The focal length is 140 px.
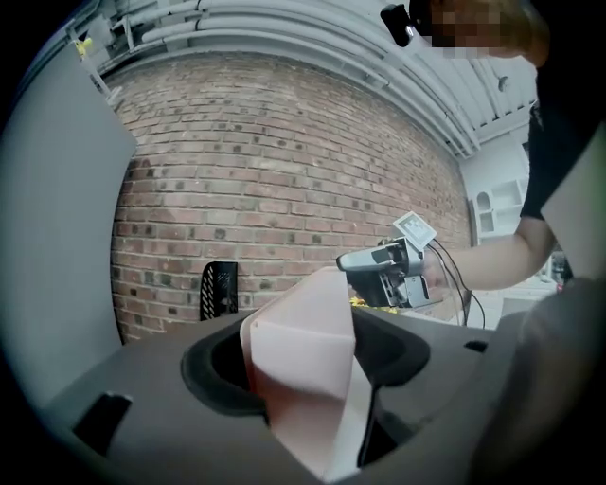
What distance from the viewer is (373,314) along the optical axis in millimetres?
69

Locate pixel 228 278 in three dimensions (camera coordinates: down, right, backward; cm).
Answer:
(13.5, -26.4, -45.0)

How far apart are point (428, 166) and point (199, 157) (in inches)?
66.13

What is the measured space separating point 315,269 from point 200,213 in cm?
48.3

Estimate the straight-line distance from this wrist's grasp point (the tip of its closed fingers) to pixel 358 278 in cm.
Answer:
15.6

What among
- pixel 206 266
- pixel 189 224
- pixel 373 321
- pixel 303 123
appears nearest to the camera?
pixel 373 321

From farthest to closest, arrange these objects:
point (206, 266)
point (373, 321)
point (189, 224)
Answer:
point (189, 224) > point (206, 266) > point (373, 321)

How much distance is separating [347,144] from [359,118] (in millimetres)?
309

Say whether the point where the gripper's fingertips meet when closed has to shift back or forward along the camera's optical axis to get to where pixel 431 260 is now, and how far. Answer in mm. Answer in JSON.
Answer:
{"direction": "forward", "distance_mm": 88}

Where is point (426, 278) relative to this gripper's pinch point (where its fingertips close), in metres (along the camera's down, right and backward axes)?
(0.011, 0.193, -0.081)

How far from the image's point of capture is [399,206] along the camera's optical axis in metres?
0.760

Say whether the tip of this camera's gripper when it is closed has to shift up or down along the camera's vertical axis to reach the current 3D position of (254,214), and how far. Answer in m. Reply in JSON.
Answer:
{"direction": "up", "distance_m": 0.147}

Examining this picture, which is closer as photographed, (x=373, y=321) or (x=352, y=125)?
(x=373, y=321)

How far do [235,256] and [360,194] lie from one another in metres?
0.620

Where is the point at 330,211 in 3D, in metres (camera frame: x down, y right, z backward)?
(-0.122, 0.111, -0.602)

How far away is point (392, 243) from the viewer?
0.203 metres

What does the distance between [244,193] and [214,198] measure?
0.370 feet

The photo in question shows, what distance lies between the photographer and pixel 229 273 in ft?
1.482

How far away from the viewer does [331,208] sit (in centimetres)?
60.4

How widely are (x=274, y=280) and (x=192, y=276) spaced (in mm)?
293

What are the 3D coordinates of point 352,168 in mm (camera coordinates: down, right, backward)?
(-367, 242, -663)

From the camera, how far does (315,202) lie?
582 millimetres

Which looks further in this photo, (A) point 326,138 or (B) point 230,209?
(A) point 326,138

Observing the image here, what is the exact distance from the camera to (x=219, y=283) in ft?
1.446

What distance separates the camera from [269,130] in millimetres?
539

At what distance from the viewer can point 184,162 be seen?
0.421 m
